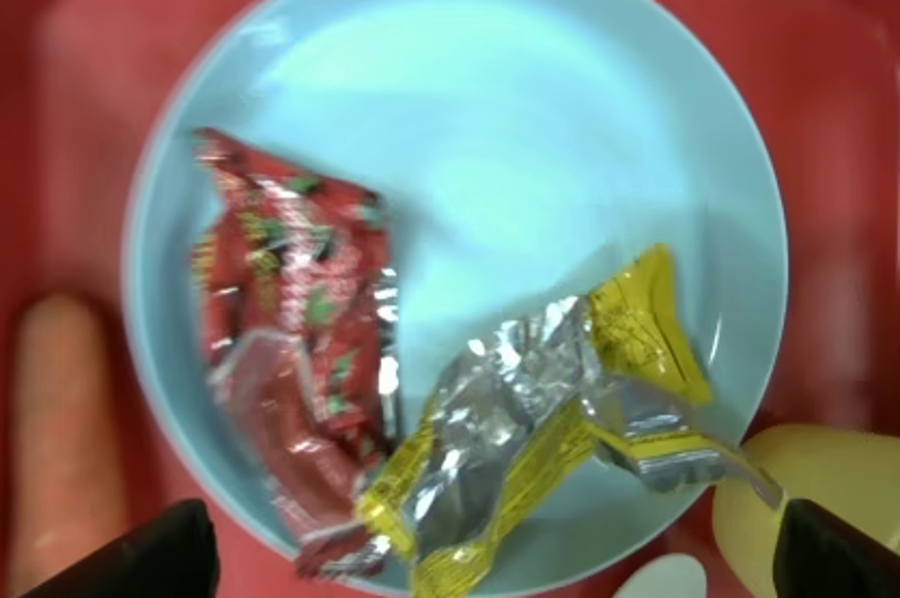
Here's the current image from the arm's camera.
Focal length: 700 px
Query: If a crop mistakenly cut the red wrapper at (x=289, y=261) out of the photo, which half was removed, left or right?
Result: left
Query: Would nudging the camera leftward bring the red wrapper closer to the middle of the view?
Result: yes
